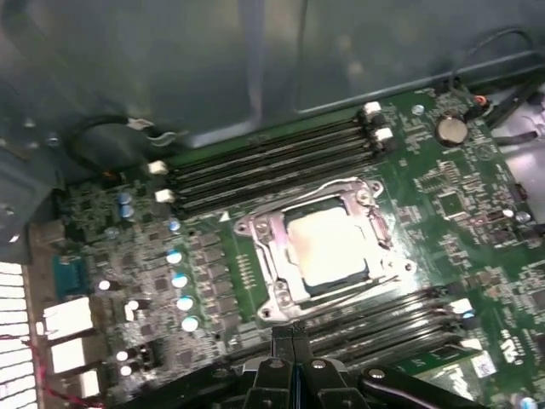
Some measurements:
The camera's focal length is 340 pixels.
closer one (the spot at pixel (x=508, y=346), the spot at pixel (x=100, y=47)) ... the spot at pixel (x=100, y=47)
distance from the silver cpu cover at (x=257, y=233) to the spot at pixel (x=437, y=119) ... 0.152 m
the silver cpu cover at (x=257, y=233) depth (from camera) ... 0.215 m
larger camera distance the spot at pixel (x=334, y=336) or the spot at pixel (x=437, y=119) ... the spot at pixel (x=437, y=119)
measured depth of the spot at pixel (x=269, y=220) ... 0.217 m
